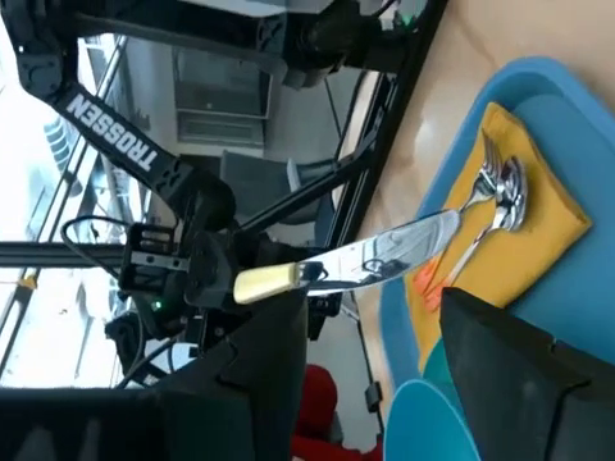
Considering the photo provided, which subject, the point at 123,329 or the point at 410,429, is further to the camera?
the point at 123,329

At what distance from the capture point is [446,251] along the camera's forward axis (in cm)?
38.1

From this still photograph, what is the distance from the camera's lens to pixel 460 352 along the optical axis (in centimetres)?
9.0

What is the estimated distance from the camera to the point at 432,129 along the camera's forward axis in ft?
1.409

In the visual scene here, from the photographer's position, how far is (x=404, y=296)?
476 millimetres

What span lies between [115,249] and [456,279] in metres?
0.507

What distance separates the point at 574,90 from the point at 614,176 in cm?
5.3

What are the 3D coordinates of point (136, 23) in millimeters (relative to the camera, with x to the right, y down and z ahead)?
(-167, -203, 417)

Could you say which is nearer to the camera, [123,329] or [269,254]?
[269,254]

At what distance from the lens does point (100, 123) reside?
40.9cm

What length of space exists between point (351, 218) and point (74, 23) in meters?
0.412

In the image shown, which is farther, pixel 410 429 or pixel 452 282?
pixel 452 282

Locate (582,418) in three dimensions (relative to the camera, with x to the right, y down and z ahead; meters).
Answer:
(0.036, 0.025, 0.052)

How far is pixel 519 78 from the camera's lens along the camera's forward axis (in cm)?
27.4

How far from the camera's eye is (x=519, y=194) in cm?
26.0

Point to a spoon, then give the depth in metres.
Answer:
(513,200), 0.271 metres

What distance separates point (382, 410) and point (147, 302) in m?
0.350

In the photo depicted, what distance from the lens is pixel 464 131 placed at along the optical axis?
335 millimetres
